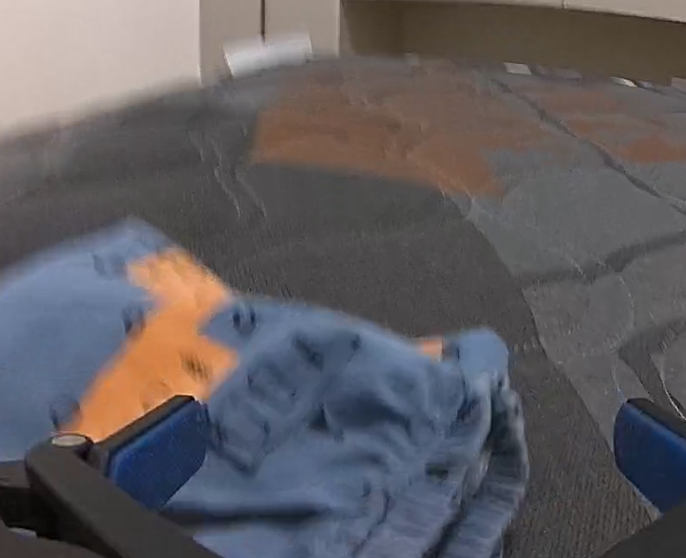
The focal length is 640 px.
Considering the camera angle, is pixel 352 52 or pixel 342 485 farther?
pixel 352 52

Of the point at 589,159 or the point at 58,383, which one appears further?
the point at 589,159

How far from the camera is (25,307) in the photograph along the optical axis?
8.60 inches

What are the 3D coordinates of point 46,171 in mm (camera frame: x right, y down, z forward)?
(-299, -103, 586)

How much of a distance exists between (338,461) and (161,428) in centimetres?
7.5

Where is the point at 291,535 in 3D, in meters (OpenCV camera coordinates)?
(-0.015, 0.068, 0.162)

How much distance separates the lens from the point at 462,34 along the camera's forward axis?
79.28 inches

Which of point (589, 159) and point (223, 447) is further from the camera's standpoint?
point (589, 159)

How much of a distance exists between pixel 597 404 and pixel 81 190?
0.45 m

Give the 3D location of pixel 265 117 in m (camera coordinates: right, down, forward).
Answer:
(-0.099, -0.199, 0.774)

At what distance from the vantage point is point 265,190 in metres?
0.52

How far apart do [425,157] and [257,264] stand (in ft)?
0.93

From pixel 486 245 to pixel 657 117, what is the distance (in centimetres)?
62.2

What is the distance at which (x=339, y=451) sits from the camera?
17.9cm

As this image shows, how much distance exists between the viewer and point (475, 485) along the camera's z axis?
0.574ft

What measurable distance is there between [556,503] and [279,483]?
0.312 ft

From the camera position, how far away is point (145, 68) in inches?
74.29

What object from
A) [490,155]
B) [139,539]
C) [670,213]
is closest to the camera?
[139,539]

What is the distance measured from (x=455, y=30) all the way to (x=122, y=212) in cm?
181.4

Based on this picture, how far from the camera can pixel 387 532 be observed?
157 mm

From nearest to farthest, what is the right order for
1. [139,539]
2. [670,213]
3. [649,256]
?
[139,539], [649,256], [670,213]

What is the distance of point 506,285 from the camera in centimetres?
35.7

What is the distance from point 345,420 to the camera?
18.6 cm
